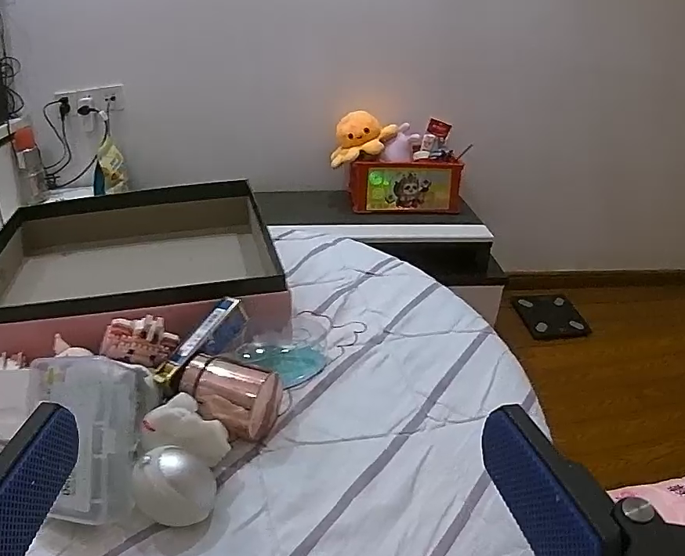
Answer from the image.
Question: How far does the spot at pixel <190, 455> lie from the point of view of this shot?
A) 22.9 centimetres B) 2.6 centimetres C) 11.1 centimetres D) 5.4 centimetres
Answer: A)

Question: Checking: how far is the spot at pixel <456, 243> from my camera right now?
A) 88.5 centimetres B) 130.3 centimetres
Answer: B)

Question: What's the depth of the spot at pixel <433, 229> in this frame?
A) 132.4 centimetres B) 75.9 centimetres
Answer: A)

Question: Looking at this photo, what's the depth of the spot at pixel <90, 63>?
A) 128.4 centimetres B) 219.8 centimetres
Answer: A)

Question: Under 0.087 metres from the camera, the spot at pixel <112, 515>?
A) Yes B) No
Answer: B)

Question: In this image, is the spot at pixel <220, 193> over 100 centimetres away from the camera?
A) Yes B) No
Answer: B)

